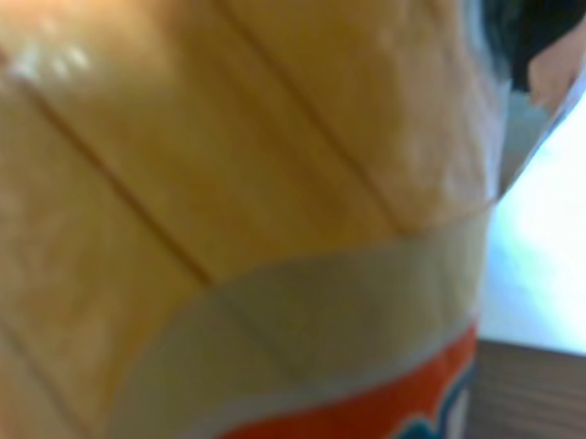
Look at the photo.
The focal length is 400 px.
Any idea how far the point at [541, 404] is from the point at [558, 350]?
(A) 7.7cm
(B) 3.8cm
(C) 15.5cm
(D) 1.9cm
B
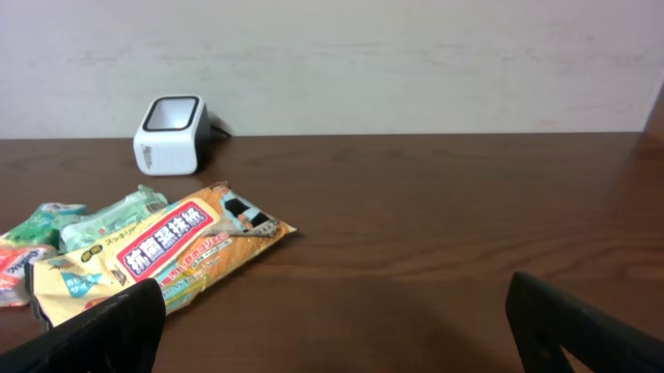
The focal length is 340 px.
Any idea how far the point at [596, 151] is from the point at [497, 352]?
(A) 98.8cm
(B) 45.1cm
B
